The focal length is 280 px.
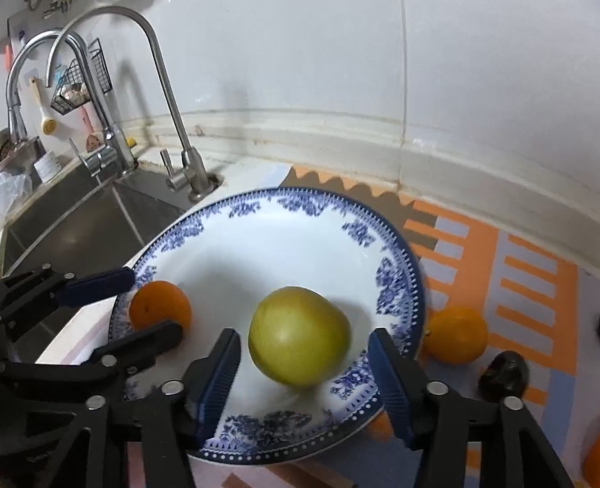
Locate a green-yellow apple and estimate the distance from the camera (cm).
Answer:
(300, 343), 10.7 cm

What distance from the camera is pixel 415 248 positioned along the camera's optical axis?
7.68 inches

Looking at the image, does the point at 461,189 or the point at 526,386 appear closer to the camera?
the point at 526,386

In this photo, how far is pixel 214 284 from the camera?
191 mm

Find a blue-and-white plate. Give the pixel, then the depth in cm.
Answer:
[281,228], 22.3 cm

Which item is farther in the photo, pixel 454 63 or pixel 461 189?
pixel 461 189

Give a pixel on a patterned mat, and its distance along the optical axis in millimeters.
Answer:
(525, 273), 158 millimeters

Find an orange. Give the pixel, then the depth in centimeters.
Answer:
(161, 305), 14.5 centimeters

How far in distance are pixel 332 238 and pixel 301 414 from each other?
0.417ft

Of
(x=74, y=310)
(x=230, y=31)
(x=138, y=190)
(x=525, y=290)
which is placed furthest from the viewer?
(x=138, y=190)

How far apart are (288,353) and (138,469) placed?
0.120 metres

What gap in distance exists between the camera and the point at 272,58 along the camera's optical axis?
0.257 meters

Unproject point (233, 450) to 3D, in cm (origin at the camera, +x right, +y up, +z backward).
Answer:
(-3.2, -9.5, -10.0)

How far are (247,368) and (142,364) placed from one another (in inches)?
2.31

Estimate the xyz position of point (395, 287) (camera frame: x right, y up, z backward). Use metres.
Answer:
(0.058, -0.026, -0.160)

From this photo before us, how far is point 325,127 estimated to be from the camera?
0.909 feet

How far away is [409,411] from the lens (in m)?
0.064

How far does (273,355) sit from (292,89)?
27.2cm

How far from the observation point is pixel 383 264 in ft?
0.577

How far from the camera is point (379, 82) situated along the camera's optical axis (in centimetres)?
21.6

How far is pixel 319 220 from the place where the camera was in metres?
0.221
